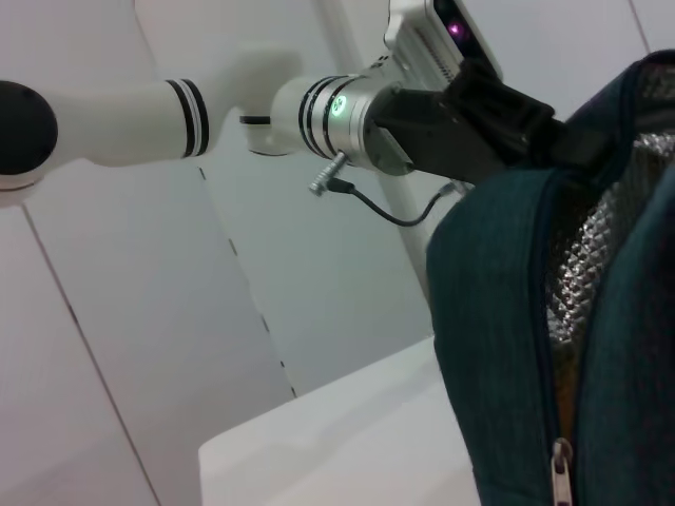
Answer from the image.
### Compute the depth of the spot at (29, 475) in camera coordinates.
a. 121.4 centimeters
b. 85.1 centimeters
a.

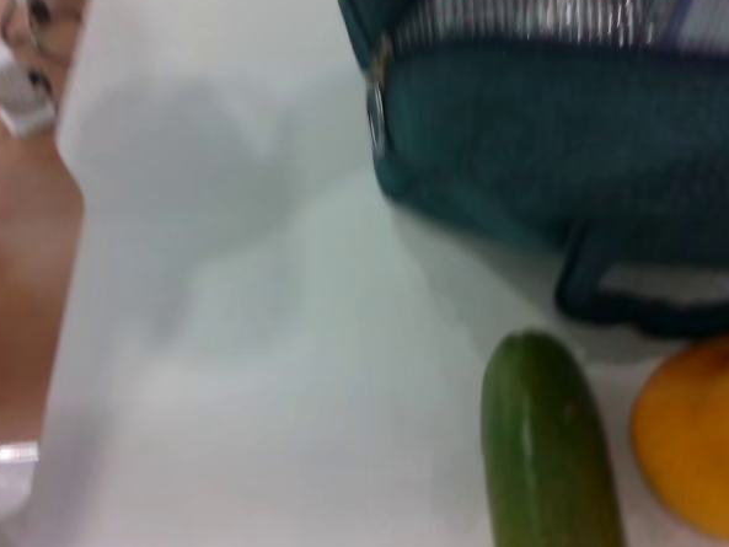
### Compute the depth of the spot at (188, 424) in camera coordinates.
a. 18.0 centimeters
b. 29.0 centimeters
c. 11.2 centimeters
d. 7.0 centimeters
b.

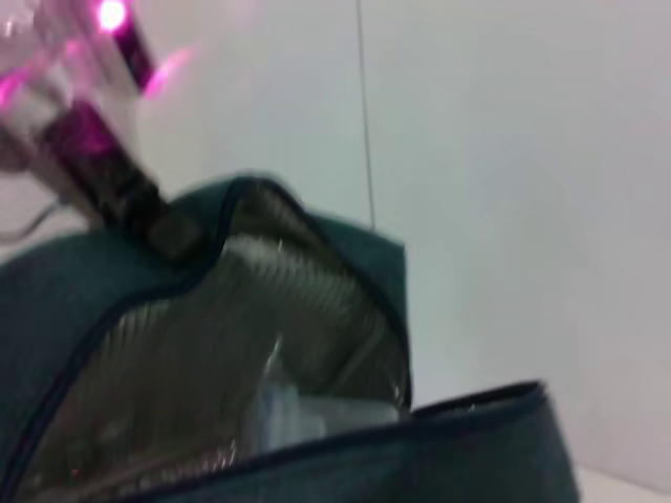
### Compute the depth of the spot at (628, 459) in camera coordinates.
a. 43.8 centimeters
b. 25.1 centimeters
a.

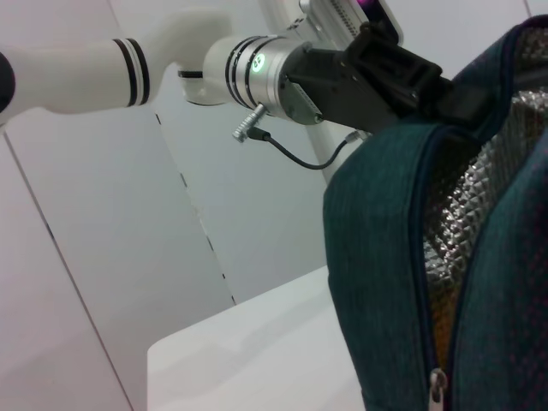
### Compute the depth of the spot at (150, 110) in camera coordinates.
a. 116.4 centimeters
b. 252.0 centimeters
a.

